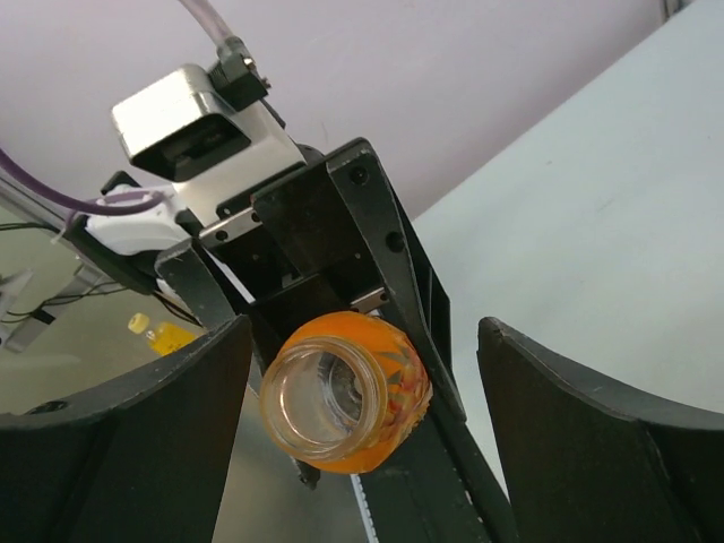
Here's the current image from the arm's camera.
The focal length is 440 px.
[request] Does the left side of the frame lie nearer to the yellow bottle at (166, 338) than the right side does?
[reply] Yes
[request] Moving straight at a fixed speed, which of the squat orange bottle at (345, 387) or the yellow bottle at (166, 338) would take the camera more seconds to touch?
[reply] The yellow bottle
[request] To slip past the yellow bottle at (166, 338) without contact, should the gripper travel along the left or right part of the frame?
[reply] Right
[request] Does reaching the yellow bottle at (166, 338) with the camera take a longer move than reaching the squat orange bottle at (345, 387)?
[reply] Yes
